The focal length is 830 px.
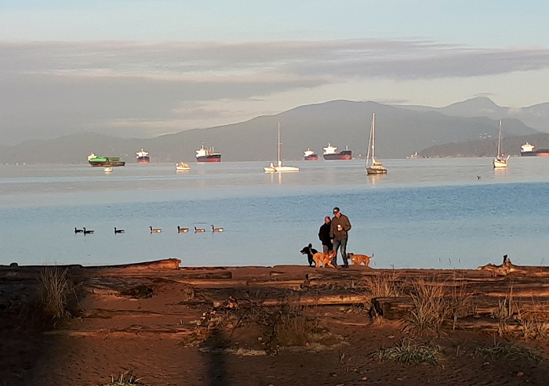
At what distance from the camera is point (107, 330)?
32.3 feet

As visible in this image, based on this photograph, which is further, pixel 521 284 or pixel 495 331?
pixel 521 284

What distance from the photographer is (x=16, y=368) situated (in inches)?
340

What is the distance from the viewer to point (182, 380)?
8.23 meters

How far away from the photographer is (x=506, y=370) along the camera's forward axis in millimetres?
8352

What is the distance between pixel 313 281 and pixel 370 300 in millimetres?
2138

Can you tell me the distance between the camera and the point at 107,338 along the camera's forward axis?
9.76 meters

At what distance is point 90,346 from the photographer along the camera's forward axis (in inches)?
372

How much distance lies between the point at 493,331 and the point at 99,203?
6309 cm

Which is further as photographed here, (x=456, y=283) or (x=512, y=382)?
(x=456, y=283)

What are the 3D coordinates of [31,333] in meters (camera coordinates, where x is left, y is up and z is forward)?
(2.87, -1.67, 9.84)

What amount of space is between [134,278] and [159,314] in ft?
8.00

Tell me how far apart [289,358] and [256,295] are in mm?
2601

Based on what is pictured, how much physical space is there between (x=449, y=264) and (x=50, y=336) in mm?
19973

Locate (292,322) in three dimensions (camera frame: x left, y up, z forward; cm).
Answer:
(-20, -150, 962)

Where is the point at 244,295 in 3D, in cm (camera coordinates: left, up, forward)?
(42, -144, 1166)

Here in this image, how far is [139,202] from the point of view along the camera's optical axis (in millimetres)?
71000

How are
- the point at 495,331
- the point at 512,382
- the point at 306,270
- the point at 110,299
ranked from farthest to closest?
the point at 306,270, the point at 110,299, the point at 495,331, the point at 512,382

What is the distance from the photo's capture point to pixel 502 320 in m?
9.66

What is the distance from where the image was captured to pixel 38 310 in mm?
10266

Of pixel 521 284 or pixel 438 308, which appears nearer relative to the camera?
pixel 438 308

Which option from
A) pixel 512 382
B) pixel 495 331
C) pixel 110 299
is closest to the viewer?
pixel 512 382

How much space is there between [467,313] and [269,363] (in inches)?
107
